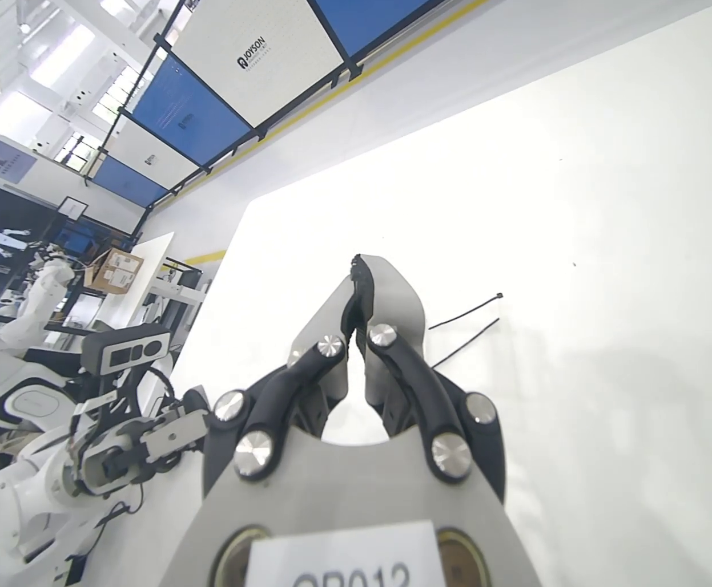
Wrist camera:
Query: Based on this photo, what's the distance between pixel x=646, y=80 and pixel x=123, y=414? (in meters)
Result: roughly 0.676 m
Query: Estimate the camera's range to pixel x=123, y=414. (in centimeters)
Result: roughly 29.6 cm
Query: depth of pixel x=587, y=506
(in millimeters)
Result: roughly 187 mm
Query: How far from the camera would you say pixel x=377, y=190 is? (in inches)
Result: roughly 18.5 in
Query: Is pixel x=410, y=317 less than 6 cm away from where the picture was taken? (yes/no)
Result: no
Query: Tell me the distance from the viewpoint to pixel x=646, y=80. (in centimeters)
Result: roughly 24.0 cm
